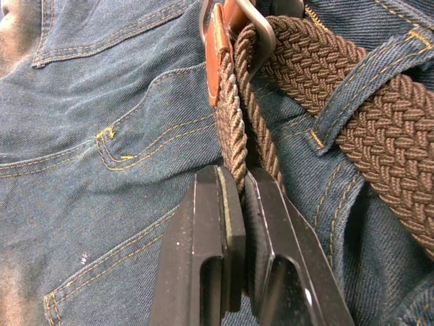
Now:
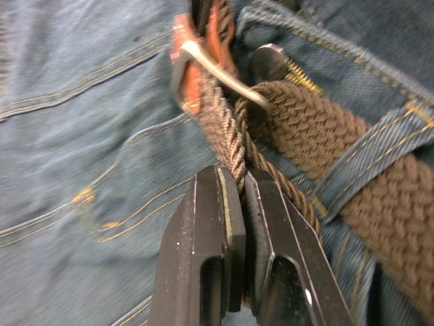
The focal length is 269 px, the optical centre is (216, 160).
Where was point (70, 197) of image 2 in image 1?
[94, 133]
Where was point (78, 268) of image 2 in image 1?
[93, 195]
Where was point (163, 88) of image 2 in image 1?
[190, 38]
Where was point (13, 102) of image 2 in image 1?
[52, 50]
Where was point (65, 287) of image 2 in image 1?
[80, 212]
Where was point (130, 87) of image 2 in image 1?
[160, 39]
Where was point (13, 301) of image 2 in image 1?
[34, 222]
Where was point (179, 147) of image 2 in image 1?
[199, 87]
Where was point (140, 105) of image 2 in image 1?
[167, 52]
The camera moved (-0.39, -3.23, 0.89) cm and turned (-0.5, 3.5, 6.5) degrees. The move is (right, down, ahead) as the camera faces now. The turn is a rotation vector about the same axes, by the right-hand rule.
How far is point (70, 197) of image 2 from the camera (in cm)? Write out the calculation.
Same point in image 1: (94, 133)
Lens distortion: small
Without the rotation = (94, 133) rotated by (0.5, -3.5, -6.5) degrees = (71, 145)
Parallax in y = 145 - 197 = -52 px
Pixels from centre = 145 - 160 = -15 px
Depth = (focal length * move down - pixels from centre * move ahead) / parallax = (269 * (-3.23) - (-15) * 0.89) / (-52) = (-868.87 - (-13.35)) / (-52) = -855.52 / (-52) = 16.5 cm
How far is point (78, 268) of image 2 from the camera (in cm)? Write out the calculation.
Same point in image 1: (93, 195)
Lens distortion: small
Without the rotation = (93, 195) rotated by (0.5, -3.5, -6.5) degrees = (78, 209)
Parallax in y = 209 - 268 = -59 px
Pixels from centre = 209 - 160 = 49 px
Depth = (focal length * move down - pixels from centre * move ahead) / parallax = (269 * (-3.23) - 49 * 0.89) / (-59) = (-868.87 - 43.61) / (-59) = -912.48 / (-59) = 15.5 cm
